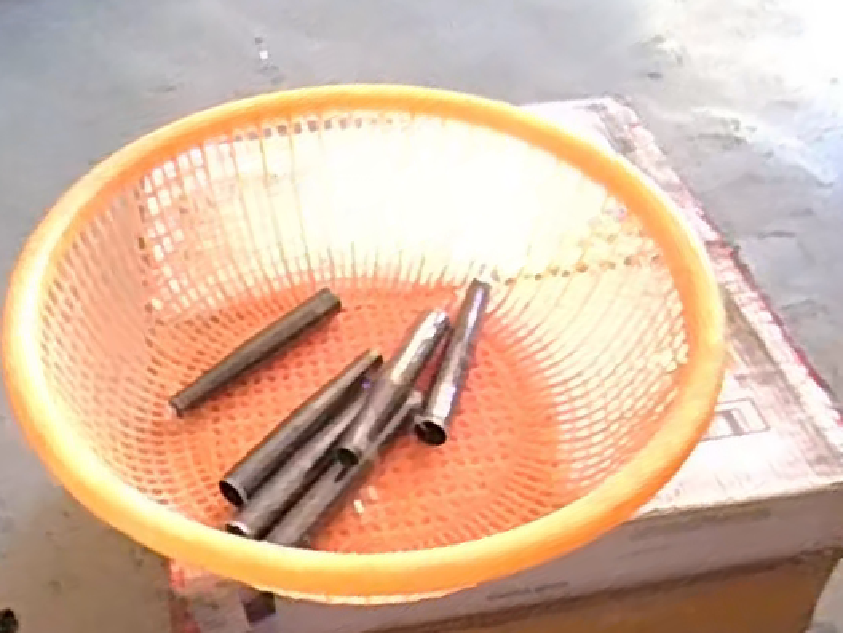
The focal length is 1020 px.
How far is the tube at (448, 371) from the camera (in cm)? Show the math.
Opposite edges: (479, 280), (427, 444)
Actual size ≈ 11.8 cm
Apparent size = √((479 − 427)² + (444 − 280)²) = 172 px
Distance from the camera = focal length × actual size / apparent size = 1020 × 11.8 / 172 = 70.0 cm
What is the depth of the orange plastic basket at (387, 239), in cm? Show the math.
Opposite edges: (0, 343), (725, 343)
Actual size ≈ 46.4 cm
Apparent size = 725 − 0 = 725 px
Distance from the camera = focal length × actual size / apparent size = 1020 × 46.4 / 725 = 65.3 cm
